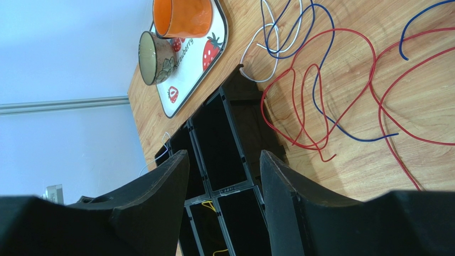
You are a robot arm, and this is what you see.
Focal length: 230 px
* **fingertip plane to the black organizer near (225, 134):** 180 mm
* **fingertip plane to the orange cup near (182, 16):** 318 mm
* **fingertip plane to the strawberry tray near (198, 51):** 358 mm
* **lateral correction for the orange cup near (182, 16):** left
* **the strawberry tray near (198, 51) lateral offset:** left by 57 mm
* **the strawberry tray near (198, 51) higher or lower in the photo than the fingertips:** higher
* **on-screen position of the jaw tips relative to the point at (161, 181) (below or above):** above
